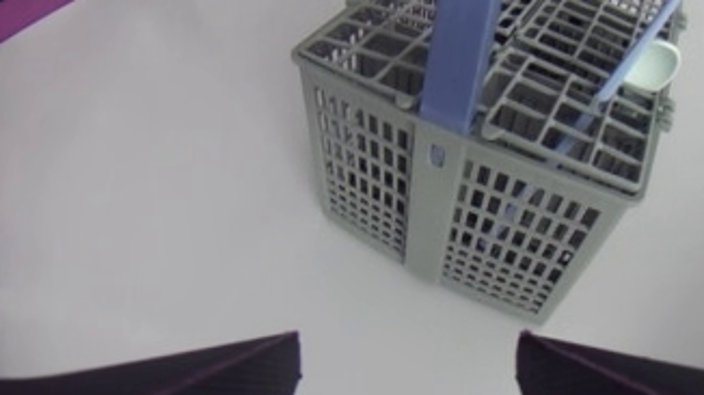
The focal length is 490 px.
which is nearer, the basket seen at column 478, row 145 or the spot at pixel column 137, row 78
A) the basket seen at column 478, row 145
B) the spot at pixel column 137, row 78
A)
